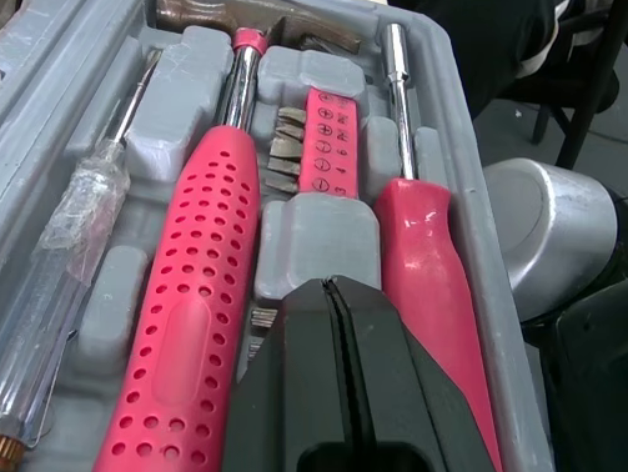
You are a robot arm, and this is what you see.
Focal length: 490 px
Measured from the camera, is point (460,98) farther than point (463,310)? True or false? -> true
Estimate the distance between the camera and the hammer at (197,330). -> 10cm
Tell which is farther away: point (53,349) or point (66,144). -> point (66,144)
If I drew a straight line from the hammer at (197,330) to point (66,144), how long would it be? -> 6cm
Is point (265,204) at less than 6cm from the camera? True or false? -> false
Can you estimate how far point (460,98) is from point (211,144)? -> 9cm
